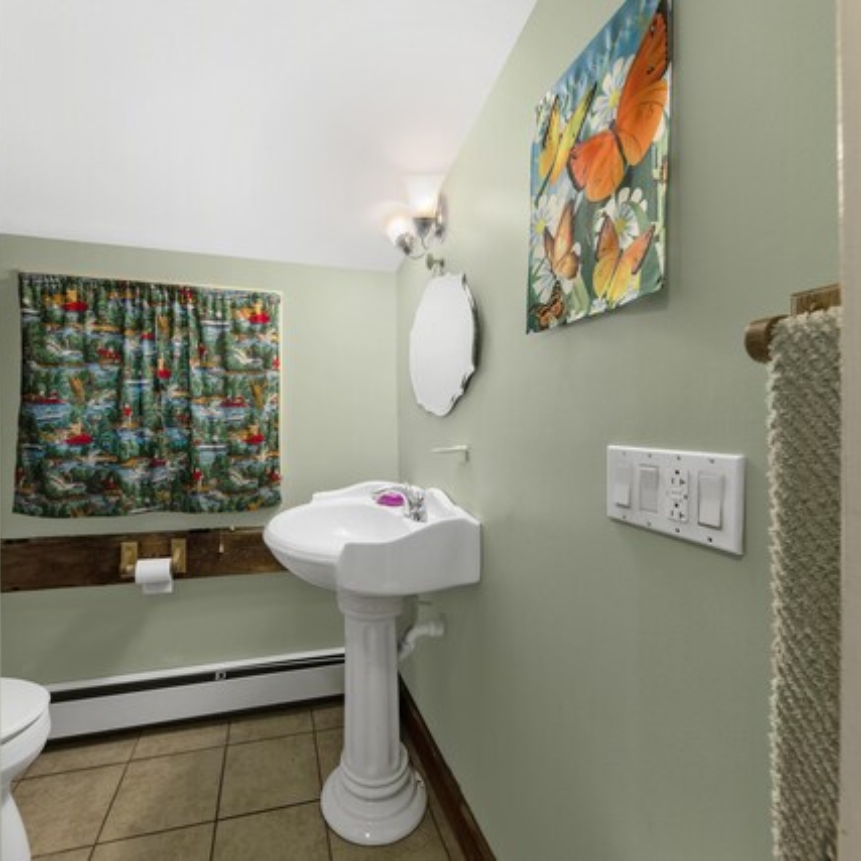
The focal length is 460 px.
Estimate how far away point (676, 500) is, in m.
0.60
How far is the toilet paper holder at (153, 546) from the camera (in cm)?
184.8
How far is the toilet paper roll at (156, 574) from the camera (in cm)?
179.6
